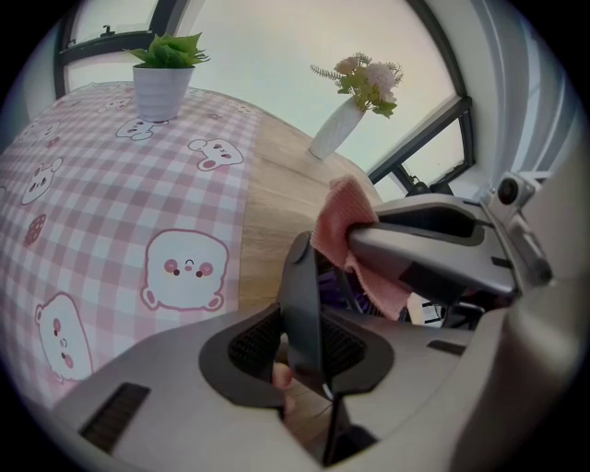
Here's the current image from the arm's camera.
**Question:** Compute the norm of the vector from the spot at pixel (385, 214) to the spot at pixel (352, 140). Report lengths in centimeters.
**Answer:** The spot at pixel (352, 140) lies at a distance from the spot at pixel (385, 214) of about 107.9 cm.

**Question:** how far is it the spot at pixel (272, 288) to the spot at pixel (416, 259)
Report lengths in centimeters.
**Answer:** From the spot at pixel (272, 288) to the spot at pixel (416, 259) it is 13.1 cm.

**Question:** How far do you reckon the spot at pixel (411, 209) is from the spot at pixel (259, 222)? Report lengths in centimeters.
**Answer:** The distance of the spot at pixel (411, 209) from the spot at pixel (259, 222) is about 15.9 cm.

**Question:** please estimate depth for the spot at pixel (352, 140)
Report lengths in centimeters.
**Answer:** The spot at pixel (352, 140) appears at a camera distance of 84.8 cm.

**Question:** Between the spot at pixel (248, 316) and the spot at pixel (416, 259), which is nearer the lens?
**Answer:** Depth-wise, of the spot at pixel (416, 259) and the spot at pixel (248, 316), the nearer is the spot at pixel (416, 259).

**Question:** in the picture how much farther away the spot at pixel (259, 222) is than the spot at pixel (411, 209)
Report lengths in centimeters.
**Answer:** From the camera, the spot at pixel (259, 222) is more distant than the spot at pixel (411, 209) by 9.1 cm.

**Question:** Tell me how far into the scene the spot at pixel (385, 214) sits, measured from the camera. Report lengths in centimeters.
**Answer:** The range from the camera to the spot at pixel (385, 214) is 8.8 cm.

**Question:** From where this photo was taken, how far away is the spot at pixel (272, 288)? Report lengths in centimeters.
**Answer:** The estimated depth of the spot at pixel (272, 288) from the camera is 14.5 cm.

